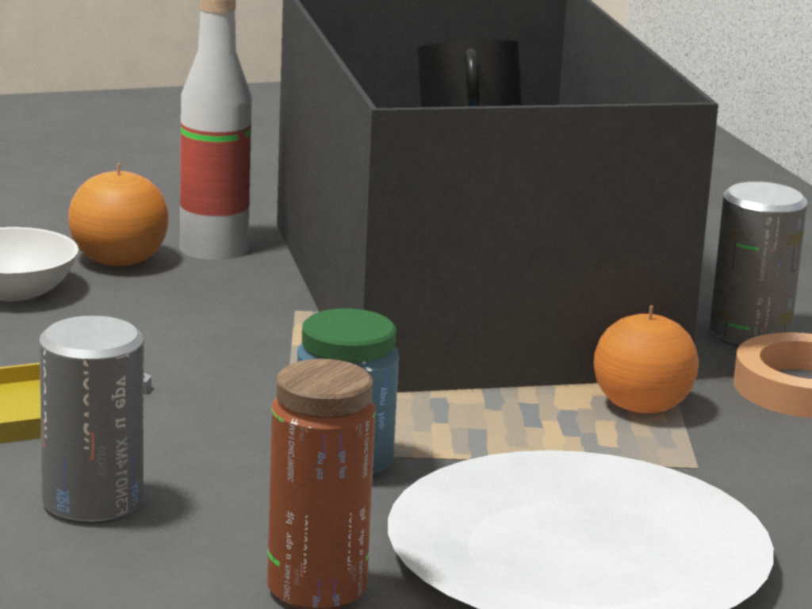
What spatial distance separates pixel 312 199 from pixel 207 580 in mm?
506

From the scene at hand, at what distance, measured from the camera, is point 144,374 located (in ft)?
5.281

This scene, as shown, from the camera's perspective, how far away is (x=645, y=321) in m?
1.590

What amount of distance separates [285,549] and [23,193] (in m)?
0.804

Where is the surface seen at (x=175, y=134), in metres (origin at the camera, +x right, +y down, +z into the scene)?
(-0.234, -0.173, 2.206)

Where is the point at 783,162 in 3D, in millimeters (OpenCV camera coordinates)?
(382, -144, 2199)

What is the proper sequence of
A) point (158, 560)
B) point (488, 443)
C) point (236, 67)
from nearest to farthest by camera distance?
point (158, 560) < point (488, 443) < point (236, 67)

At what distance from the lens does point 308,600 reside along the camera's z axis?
130.6 cm

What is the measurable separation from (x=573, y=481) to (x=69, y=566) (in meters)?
0.349

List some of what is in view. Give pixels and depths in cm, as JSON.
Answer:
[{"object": "can", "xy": [92, 419], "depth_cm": 137.5}, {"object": "bottle", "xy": [216, 142], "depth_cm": 183.3}]

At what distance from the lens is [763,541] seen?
4.566 ft

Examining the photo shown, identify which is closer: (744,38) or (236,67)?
(236,67)

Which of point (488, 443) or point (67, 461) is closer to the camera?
point (67, 461)

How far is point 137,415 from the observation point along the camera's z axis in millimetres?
1397

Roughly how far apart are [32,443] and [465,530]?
0.320 m

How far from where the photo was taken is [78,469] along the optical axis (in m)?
1.388

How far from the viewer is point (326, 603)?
1307 millimetres

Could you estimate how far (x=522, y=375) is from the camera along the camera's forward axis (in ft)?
5.385
